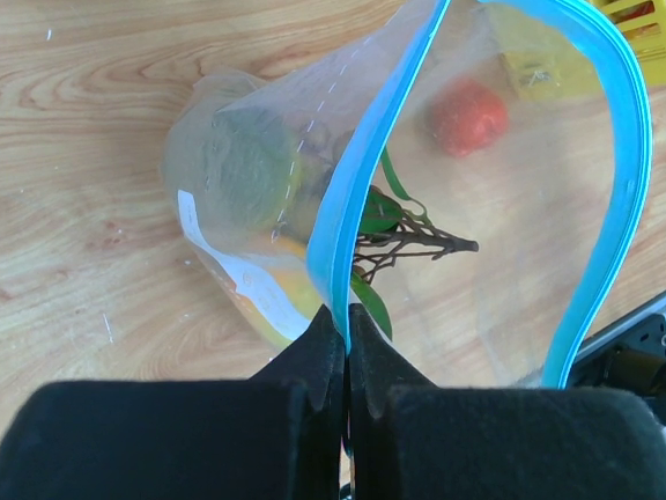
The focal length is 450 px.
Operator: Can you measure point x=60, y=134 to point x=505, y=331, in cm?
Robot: 42.7 cm
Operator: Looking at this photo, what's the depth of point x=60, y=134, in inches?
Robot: 12.0 in
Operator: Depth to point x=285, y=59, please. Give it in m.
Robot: 0.359 m
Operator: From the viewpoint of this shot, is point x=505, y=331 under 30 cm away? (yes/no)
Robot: no
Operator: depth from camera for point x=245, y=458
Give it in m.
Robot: 0.031 m
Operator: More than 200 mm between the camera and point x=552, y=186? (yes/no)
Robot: yes
